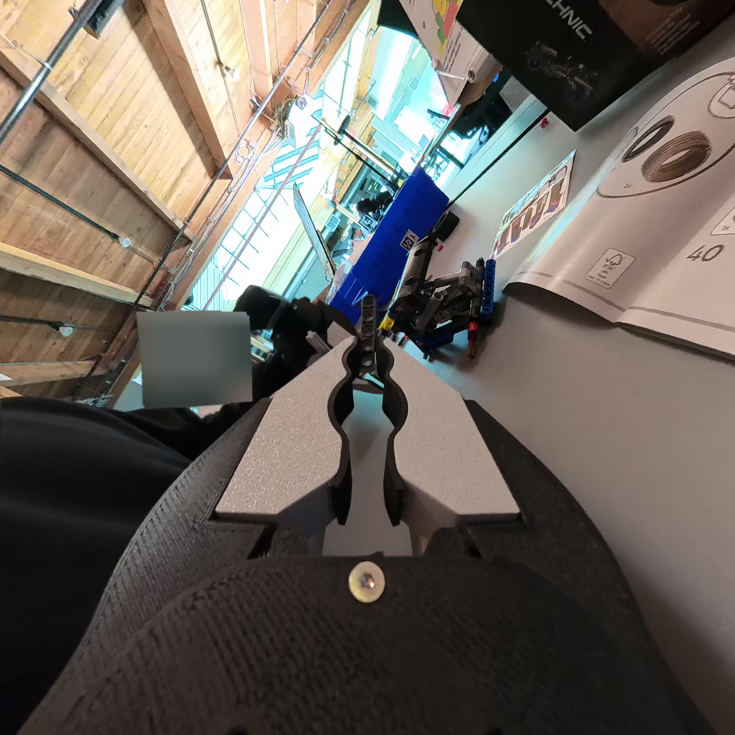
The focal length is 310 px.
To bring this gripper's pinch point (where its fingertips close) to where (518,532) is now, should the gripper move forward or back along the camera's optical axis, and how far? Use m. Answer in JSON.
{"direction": "back", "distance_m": 0.092}

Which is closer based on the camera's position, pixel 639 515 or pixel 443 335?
pixel 639 515

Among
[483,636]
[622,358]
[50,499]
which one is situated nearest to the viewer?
[483,636]

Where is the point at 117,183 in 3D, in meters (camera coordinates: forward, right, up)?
(3.367, -2.727, 2.004)

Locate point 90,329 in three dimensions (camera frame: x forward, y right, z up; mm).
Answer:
(4241, -3809, 524)

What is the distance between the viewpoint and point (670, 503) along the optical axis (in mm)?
86

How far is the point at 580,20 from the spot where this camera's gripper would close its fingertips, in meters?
0.270

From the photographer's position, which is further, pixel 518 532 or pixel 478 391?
pixel 478 391

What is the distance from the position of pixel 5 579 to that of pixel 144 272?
557.9 centimetres

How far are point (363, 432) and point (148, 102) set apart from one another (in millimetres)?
4567

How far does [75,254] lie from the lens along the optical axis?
3378mm

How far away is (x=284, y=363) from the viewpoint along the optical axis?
1.375 feet

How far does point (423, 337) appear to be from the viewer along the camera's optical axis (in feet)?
0.881

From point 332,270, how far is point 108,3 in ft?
8.204

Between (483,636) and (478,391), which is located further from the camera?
(478,391)

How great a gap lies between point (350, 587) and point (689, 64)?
0.326m

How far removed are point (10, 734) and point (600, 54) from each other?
528 mm

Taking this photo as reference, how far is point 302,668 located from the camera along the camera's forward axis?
41mm

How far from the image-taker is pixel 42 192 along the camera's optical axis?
266.2 centimetres

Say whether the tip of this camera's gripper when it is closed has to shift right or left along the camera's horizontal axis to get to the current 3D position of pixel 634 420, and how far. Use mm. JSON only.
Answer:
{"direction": "right", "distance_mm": 92}

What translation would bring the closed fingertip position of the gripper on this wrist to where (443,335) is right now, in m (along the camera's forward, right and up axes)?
(0.105, 0.063, 0.013)

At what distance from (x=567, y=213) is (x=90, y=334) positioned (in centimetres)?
575.1

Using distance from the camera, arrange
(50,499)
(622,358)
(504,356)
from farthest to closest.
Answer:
(50,499)
(504,356)
(622,358)

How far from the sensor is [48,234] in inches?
117.36

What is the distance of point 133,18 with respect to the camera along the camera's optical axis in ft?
8.548

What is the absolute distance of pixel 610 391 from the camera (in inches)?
4.73

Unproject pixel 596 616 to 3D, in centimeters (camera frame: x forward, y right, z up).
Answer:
(4.9, 3.7, -4.0)
